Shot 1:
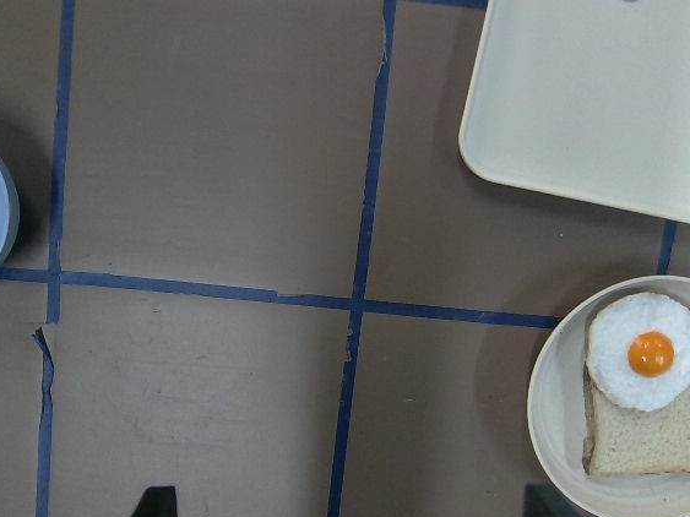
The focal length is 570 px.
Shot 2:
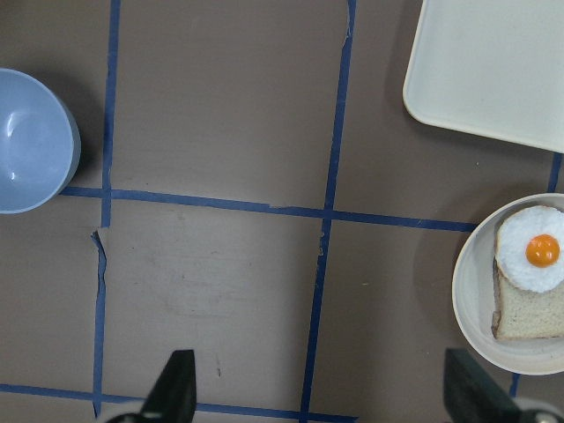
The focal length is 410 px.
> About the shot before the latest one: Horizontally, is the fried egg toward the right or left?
right
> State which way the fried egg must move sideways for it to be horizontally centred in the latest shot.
left
